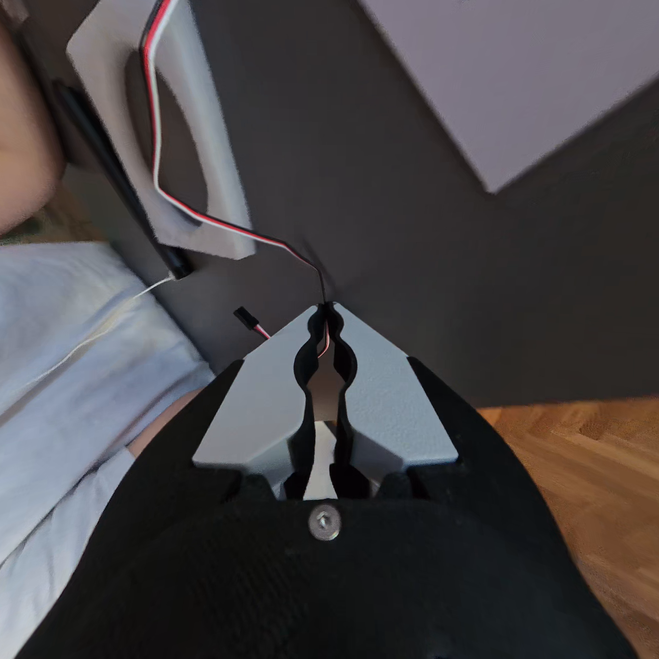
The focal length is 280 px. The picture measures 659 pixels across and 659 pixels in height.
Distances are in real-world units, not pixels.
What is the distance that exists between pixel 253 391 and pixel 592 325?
0.342 feet

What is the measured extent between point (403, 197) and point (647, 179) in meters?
0.059

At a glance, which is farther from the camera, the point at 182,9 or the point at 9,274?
the point at 9,274

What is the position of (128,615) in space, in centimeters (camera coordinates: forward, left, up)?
(4.0, 2.9, -4.1)

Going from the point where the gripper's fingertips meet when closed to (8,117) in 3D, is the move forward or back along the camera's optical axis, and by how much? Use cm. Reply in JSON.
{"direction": "forward", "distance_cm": 8.4}

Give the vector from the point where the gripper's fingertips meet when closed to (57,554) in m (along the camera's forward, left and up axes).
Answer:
(0.026, 0.175, -0.159)

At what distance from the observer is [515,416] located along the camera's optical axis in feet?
4.449

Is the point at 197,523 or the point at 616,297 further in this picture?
the point at 616,297

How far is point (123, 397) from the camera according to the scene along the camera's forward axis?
10.41 inches

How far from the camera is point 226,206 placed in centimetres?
15.0

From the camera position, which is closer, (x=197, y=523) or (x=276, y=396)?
(x=197, y=523)

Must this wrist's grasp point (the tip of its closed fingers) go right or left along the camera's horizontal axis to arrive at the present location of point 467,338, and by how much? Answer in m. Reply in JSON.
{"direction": "right", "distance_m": 0.057}

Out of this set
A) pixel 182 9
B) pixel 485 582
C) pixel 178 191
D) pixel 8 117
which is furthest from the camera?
pixel 8 117

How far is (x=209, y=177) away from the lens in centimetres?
14.6

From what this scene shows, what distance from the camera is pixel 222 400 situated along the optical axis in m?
0.080

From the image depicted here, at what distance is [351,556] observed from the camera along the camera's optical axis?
4.6cm

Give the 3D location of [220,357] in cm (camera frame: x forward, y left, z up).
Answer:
(32.6, 12.9, -3.3)

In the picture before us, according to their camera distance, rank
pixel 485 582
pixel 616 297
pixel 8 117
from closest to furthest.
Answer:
pixel 485 582
pixel 616 297
pixel 8 117

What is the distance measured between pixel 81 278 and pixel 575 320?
40.5 cm

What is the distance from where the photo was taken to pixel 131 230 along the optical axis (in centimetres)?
29.0

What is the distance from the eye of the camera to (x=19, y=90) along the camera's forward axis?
23.4cm

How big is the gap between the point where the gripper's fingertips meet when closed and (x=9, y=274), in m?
0.303

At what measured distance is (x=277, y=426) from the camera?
7.2cm

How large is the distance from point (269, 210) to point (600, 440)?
5.362 ft

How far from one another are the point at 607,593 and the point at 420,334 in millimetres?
2623

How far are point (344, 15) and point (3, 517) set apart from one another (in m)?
0.321

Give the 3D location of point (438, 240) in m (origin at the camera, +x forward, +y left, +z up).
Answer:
(0.099, -0.039, 0.032)
